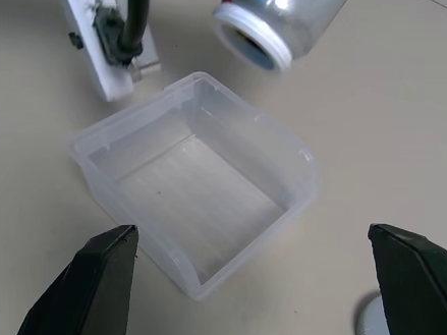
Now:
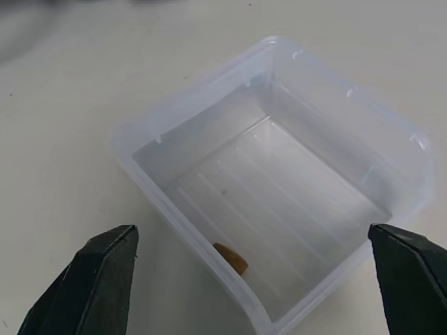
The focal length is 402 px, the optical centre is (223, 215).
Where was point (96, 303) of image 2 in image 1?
on the gripper
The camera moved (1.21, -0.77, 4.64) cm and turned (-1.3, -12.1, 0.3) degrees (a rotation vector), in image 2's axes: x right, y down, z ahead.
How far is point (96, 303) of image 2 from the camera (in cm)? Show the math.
In image 1: it moves with the camera, so can't triangulate
Estimated depth ≈ 8.9 cm
